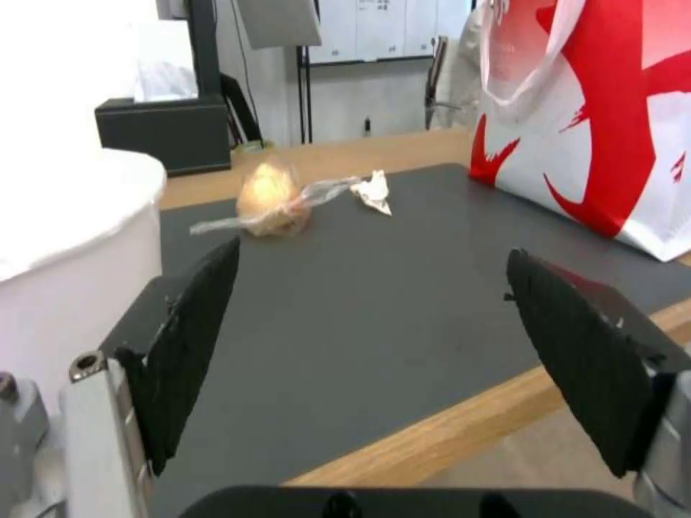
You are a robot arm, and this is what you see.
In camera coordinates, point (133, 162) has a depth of 30.0 centimeters.
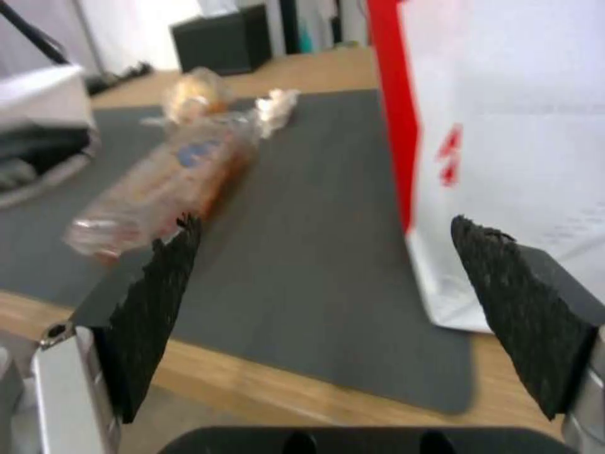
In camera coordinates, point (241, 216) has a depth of 30.0 centimeters.
